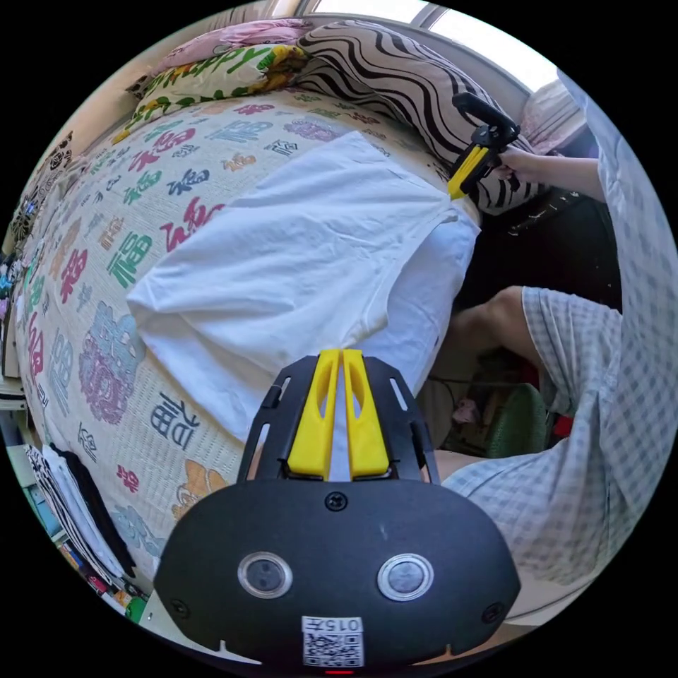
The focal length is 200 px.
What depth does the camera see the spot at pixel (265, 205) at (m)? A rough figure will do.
Estimated at 0.27 meters.

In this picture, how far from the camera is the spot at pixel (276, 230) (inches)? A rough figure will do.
It's roughly 10 inches from the lens.

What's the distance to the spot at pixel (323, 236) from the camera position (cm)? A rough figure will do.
Looks like 28 centimeters.

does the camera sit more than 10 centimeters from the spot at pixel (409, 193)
Yes.

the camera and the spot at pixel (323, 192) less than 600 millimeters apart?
Yes.

